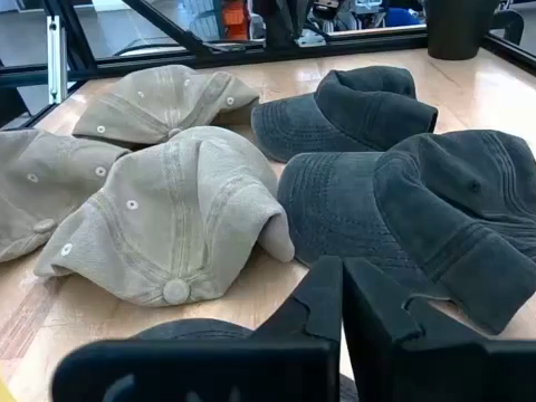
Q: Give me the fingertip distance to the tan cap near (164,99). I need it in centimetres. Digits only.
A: 36.7
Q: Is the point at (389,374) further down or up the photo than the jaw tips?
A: down
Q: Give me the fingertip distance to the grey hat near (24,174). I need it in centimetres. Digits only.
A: 34.5
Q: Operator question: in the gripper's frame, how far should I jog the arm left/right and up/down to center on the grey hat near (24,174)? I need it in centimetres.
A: 26.5 left and 3.5 down
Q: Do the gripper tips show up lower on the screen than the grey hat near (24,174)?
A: yes
